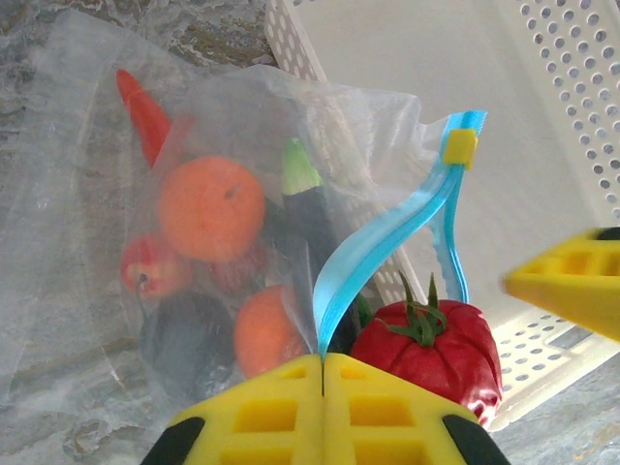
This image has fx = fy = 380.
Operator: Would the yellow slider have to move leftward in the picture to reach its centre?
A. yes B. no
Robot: A
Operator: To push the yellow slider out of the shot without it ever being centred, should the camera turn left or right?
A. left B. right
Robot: A
